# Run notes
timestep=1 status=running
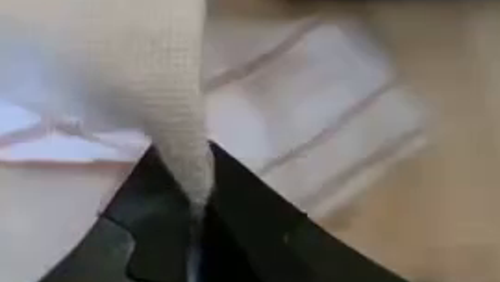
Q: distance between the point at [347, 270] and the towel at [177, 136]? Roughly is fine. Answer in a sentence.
The straight-line distance between the point at [347, 270] and the towel at [177, 136] is 45 millimetres.

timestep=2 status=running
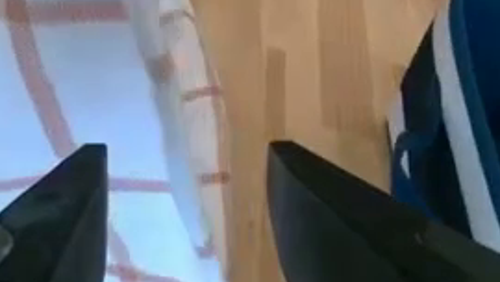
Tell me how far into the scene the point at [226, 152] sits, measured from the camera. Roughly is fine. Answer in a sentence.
As far as I can tell, the point at [226, 152] is 392 millimetres from the camera.

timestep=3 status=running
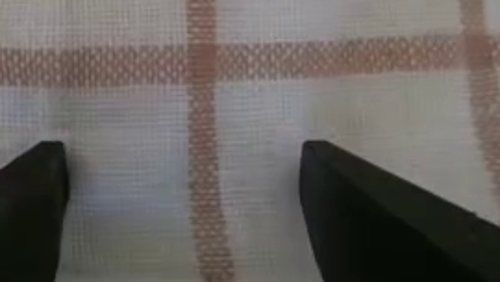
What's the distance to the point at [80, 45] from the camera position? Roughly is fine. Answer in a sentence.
The depth at the point at [80, 45] is 106 millimetres.

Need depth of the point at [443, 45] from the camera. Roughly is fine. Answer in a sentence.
From where the picture was taken, the point at [443, 45] is about 126 millimetres away.

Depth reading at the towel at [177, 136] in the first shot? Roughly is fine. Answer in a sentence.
The picture puts the towel at [177, 136] in the first shot at a depth of 105 millimetres.

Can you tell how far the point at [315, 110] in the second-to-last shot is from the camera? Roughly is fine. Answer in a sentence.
The point at [315, 110] in the second-to-last shot has a depth from the camera of 452 millimetres.

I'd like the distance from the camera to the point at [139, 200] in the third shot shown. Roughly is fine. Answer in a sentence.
The point at [139, 200] in the third shot shown appears at a camera distance of 110 millimetres.

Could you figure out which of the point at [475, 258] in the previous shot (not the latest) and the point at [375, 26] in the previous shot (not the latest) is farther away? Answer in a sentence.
Measured from the camera, the farther of the point at [475, 258] in the previous shot (not the latest) and the point at [375, 26] in the previous shot (not the latest) is the point at [375, 26] in the previous shot (not the latest).

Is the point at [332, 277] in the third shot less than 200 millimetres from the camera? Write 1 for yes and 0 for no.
1

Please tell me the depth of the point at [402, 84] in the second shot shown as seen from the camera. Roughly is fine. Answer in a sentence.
The camera sees the point at [402, 84] in the second shot shown at a depth of 438 millimetres.

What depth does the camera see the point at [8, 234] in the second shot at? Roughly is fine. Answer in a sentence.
The depth of the point at [8, 234] in the second shot is 68 millimetres.

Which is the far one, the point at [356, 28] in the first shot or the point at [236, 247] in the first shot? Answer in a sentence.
Of the point at [356, 28] in the first shot and the point at [236, 247] in the first shot, the one sitting further away is the point at [356, 28] in the first shot.

